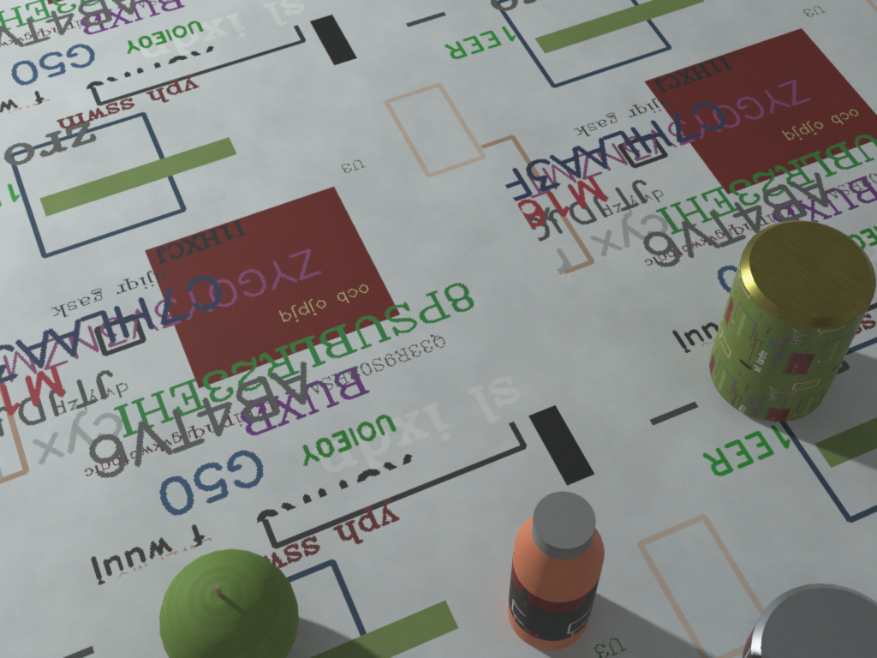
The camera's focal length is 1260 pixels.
Find the depth of the can at pixel (x=790, y=319). Measure in cm.
About 67.6 cm.
Quick check: how far is the can at pixel (x=790, y=319) from the bottle at pixel (x=555, y=572)? Measure in cm.
About 19.3 cm.
Which is nearer to us in this shot, the spot at pixel (x=233, y=254) or the spot at pixel (x=844, y=248)?
The spot at pixel (x=844, y=248).
Please report the distance between the lens and the spot at pixel (x=535, y=163). Measure in cm.
About 88.1 cm.
camera to the bottle at pixel (x=555, y=572) distance pls
Measure in cm.
About 61.1 cm.
need distance the spot at pixel (x=233, y=254) to the spot at pixel (x=556, y=627)
Measure in cm.
About 33.8 cm.
From where the camera is, is the spot at pixel (x=556, y=627) the more distant one compared to the spot at pixel (x=6, y=312)? (Y/N)
N.
